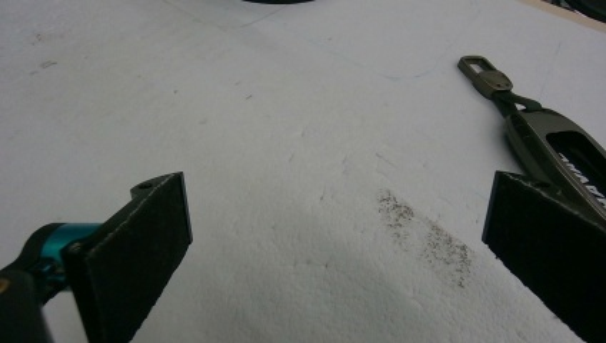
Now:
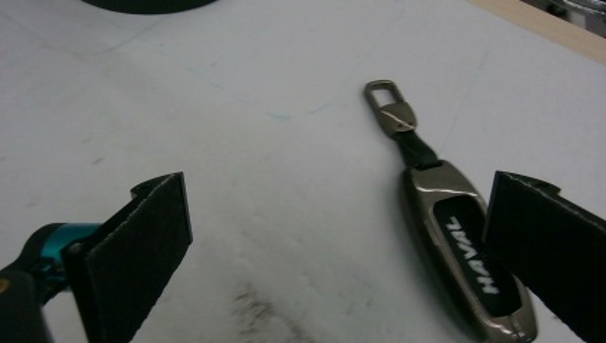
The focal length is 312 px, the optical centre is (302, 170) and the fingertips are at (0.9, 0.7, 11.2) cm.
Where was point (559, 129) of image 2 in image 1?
out of view
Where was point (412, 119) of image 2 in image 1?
[507, 81]
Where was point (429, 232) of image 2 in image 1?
[546, 155]
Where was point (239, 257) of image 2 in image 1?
[376, 172]
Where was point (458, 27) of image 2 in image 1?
[530, 23]
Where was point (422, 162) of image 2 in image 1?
[527, 107]
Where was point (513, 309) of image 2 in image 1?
out of view
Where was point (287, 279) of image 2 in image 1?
[420, 191]
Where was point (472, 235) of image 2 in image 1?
[581, 166]
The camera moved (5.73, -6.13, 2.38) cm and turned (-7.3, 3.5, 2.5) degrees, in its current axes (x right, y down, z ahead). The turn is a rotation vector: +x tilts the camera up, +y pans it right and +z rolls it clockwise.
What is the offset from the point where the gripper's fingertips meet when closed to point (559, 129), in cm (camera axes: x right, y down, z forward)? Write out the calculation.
Match in image 1: out of view, so can't triangulate
Estimated depth ≈ 20.3 cm
Right of the camera ≈ 16.9 cm
Down from the camera ≈ -2.7 cm
Offset = (right, down, depth) - fingertips = (16.9, -2.7, 20.3) - (0.9, 0.7, 11.2) = (16.0, -3.4, 9.1) cm
If I closed now, would that point be between the fingertips? no
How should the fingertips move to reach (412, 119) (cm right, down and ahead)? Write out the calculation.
Match in image 1: (507, 81)
Lens distortion: small
With the camera's turn undone = (507, 81) rotated by (7.3, -3.5, -2.5) degrees = (485, 32)
Shift in y = 32 - 119 = -87 px
Pixels from centre = 32 - 170 = -138 px
Depth = (focal length · move down - pixels from centre · move ahead) / shift = (312 · (-6.13) - (-138) · 2.38) / (-87) = (-1912.56 - (-328.44)) / (-87) = -1584.12 / (-87) = 18.2 cm
Right of the camera = (x - centre x) · depth / focal length = (412 - 302) · 18.2 / 312 = 6.4 cm
Down from the camera = (y - centre y) · depth / focal length = (119 - 170) · 18.2 / 312 = -3.0 cm
Offset = (right, down, depth) - fingertips = (6.4, -3.0, 18.2) - (0.9, 0.7, 11.2) = (5.5, -3.7, 7.0) cm
If I closed now, would that point be between the fingertips? no
